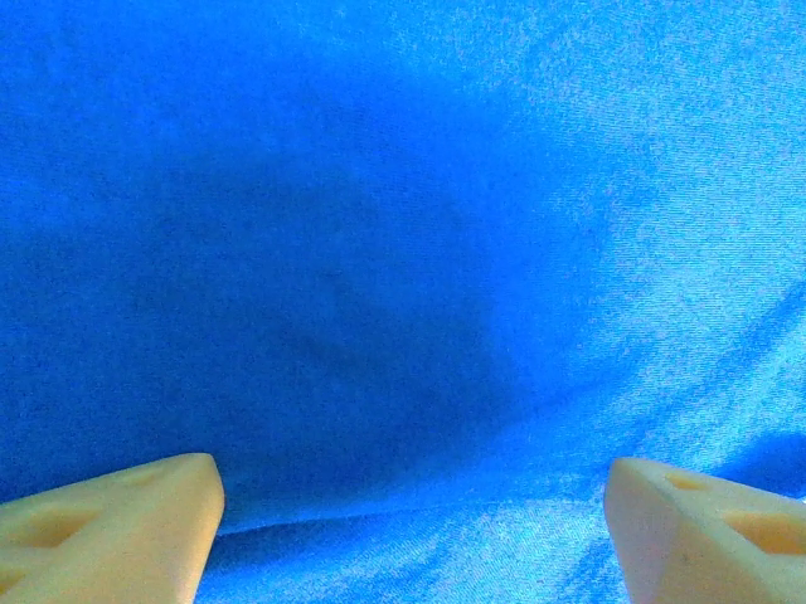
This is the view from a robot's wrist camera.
What's the vertical misalignment between the gripper heading and the blue cloth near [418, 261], seen in the wrist cam?
1) up by 4 centimeters
2) down by 4 centimeters
Answer: 1
Quick one: depth of the blue cloth?
1) 14 centimeters
2) 10 centimeters
Answer: 2
